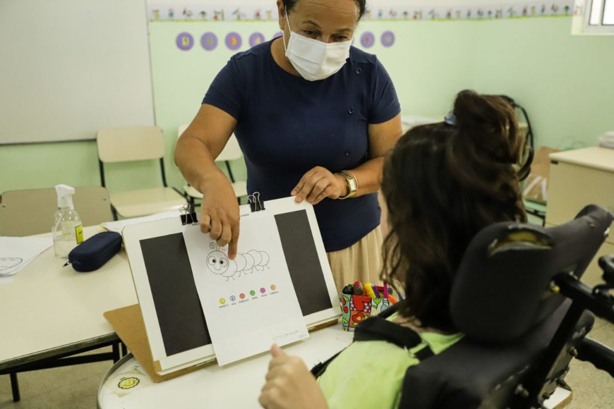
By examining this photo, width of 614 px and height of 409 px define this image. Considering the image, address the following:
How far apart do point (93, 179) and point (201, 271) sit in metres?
2.62

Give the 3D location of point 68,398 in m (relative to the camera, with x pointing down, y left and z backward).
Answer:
(0.80, 0.98, -2.15)

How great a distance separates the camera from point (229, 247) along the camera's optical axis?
1.11 m

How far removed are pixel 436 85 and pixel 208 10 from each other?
6.22 ft

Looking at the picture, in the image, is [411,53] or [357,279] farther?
[411,53]

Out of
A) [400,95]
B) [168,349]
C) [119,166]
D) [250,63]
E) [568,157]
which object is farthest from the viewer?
[400,95]

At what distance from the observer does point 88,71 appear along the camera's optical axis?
3.18 m

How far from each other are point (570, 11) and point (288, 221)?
3.10m

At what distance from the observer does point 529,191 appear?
339 cm

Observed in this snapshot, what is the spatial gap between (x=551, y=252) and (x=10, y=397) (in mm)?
2291

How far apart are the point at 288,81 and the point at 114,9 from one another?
7.52ft

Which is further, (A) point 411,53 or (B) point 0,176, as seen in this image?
(A) point 411,53

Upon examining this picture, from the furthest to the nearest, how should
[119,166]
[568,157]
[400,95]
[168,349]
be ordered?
1. [400,95]
2. [119,166]
3. [568,157]
4. [168,349]

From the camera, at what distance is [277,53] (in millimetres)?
1361

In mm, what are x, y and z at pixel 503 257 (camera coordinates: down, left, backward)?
(59, -218, -578)

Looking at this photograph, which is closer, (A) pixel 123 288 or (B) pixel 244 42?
(A) pixel 123 288

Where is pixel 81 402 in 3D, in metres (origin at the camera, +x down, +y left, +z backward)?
(0.81, 0.92, -2.13)

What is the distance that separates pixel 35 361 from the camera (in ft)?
3.74

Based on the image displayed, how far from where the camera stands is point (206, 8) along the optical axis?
3393mm

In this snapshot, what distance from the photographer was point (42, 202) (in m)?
2.26

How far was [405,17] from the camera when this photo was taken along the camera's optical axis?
3941mm

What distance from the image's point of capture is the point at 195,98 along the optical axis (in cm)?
353

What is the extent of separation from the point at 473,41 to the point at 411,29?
571 millimetres
